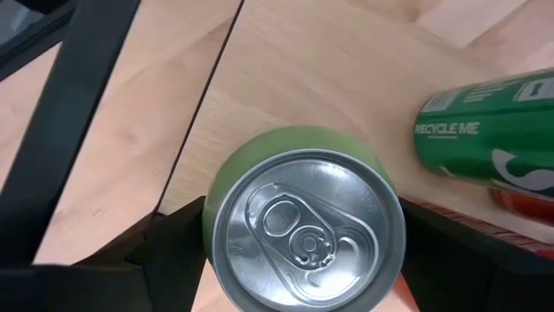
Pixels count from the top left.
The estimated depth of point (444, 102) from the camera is 181 millimetres.
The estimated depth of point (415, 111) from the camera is 216 millimetres.
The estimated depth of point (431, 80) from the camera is 216 millimetres.
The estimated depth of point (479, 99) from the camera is 153 millimetres.
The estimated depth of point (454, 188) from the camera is 226 millimetres.
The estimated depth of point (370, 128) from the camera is 211 millimetres.
